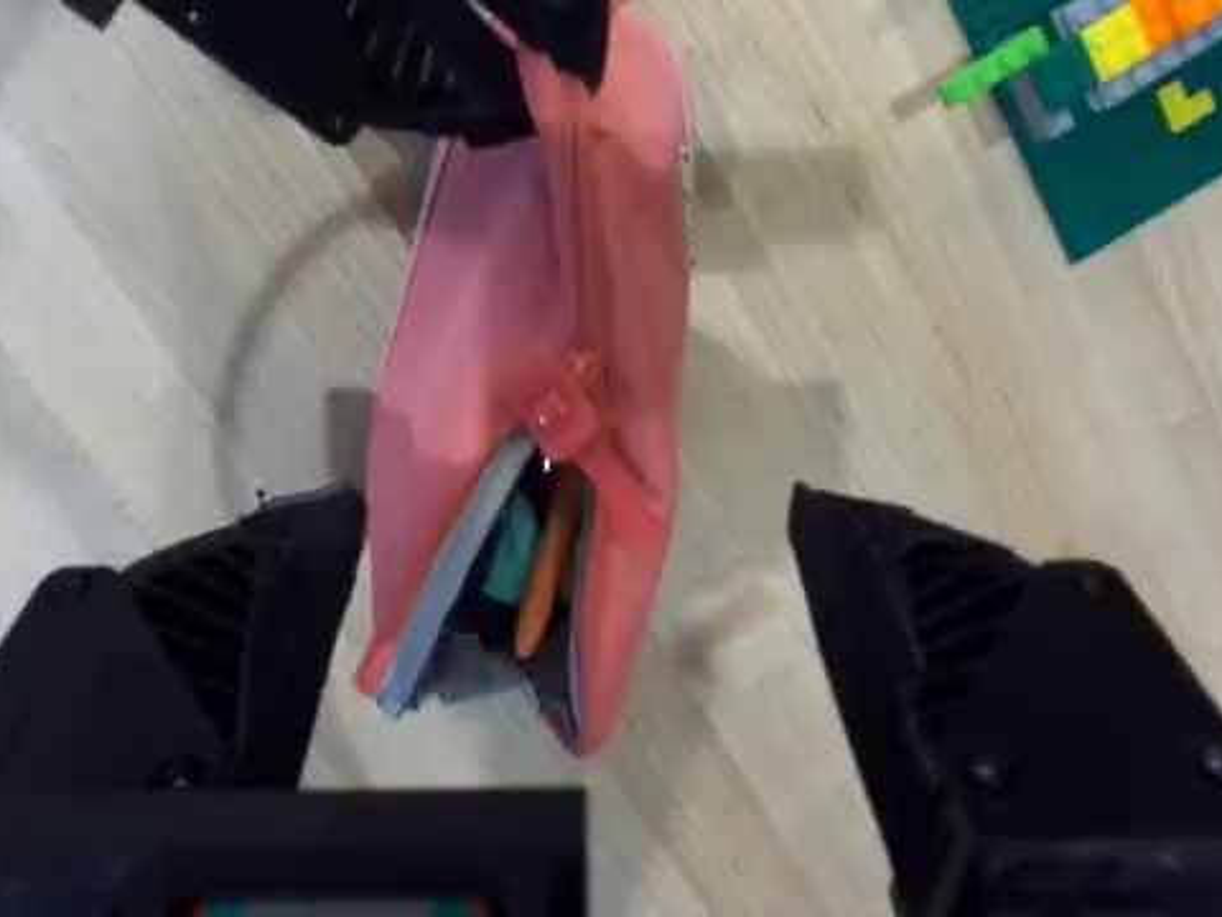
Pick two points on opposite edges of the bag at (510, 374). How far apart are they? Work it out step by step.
Real span ≈ 8.7 cm
Edge pixels: (386, 367), (679, 385)
Span in the image = √((679 − 386)² + (385 − 367)²) = 294 px
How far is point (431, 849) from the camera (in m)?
0.092
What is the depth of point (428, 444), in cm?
25.7
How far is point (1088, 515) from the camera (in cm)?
36.4
